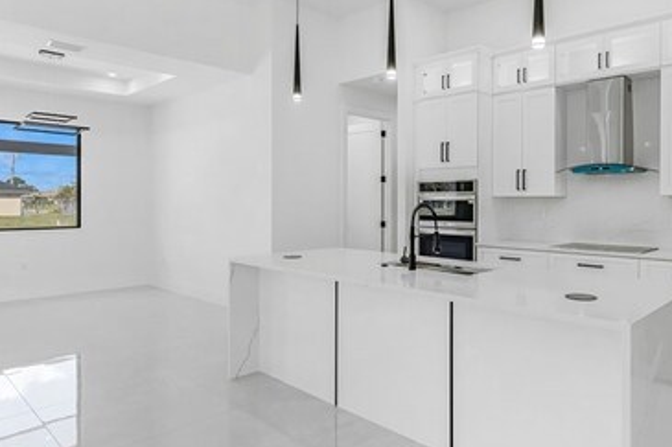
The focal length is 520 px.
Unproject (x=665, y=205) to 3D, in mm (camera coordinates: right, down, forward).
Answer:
(2780, -156, 4067)

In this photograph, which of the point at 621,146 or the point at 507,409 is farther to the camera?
the point at 621,146

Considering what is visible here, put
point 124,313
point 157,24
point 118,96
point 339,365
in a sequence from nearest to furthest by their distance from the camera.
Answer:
point 339,365 → point 157,24 → point 124,313 → point 118,96

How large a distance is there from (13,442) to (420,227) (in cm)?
367

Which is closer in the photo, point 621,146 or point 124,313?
point 621,146

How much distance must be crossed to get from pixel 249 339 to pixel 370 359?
4.02 feet

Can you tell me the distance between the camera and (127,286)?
26.9 feet

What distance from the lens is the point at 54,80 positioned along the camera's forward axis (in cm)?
701

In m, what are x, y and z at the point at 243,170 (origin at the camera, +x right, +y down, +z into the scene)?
(-1.01, -0.62, 6.14)

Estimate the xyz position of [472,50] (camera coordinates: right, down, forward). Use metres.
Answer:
(1.34, -1.68, 4.86)

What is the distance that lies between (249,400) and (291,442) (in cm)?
70

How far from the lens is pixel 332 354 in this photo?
3.32 meters

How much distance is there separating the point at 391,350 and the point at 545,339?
972 millimetres

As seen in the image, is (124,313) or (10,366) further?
(124,313)

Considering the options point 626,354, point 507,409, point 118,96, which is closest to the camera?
point 626,354

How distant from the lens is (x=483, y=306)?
206 centimetres

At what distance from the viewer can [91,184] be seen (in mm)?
7880

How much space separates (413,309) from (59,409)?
7.56 ft

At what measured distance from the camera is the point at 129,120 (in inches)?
322

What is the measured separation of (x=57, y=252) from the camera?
761cm

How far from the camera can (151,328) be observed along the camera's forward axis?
552 centimetres

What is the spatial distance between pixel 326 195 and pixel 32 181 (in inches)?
163

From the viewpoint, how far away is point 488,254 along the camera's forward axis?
4.77m
